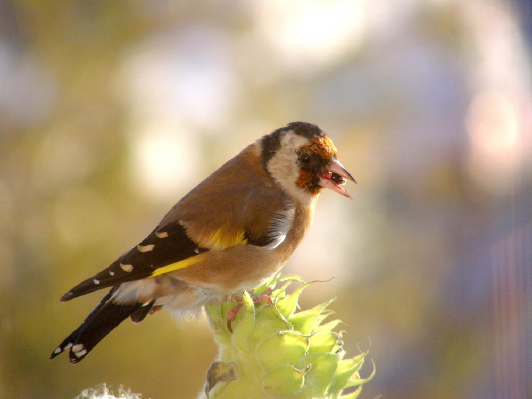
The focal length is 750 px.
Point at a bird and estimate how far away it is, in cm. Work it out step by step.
Pixel: (218, 234)
Opposite edges: (52, 356), (335, 147)
Size in the image = √((335 - 52)² + (356 - 147)²) = 352 px
Actual size ≈ 11.5 cm
Depth = focal length × actual size / size in the image = 750 × 11.5 / 352 = 24.5 cm
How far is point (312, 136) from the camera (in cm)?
25.6
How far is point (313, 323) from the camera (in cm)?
19.7
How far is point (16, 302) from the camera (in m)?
0.35
